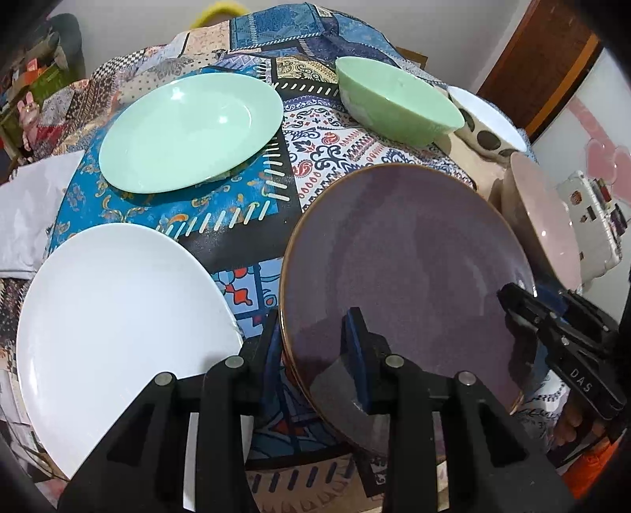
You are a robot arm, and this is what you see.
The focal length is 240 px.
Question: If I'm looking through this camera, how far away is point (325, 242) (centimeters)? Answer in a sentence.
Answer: From where the picture was taken, point (325, 242) is about 13.1 cm away.

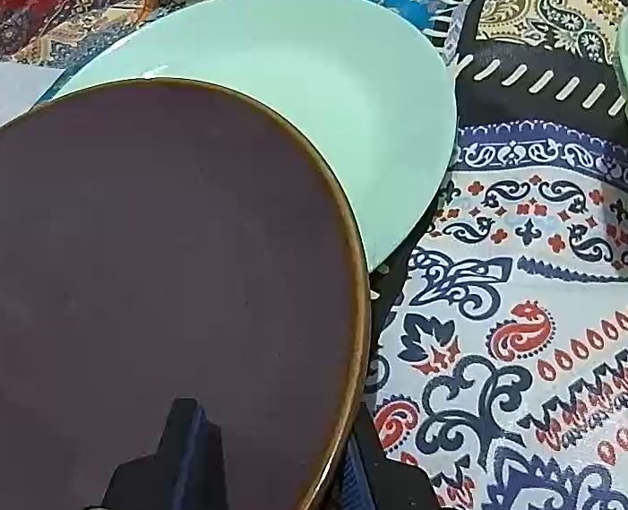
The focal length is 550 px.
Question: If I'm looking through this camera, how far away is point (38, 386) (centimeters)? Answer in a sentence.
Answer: From where the picture was taken, point (38, 386) is about 13.6 cm away.

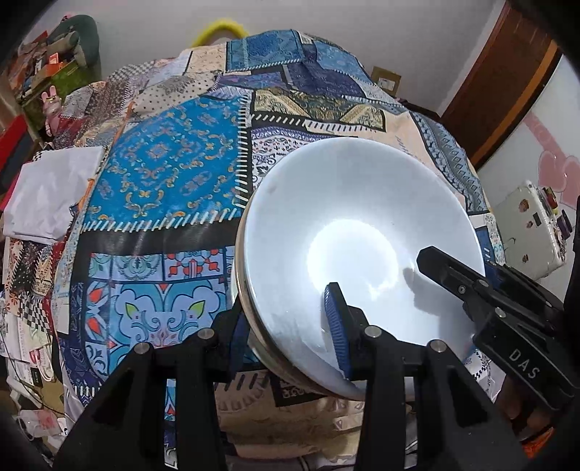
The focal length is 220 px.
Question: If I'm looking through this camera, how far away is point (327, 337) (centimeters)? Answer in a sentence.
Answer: From where the picture was taken, point (327, 337) is about 11.0 cm away.

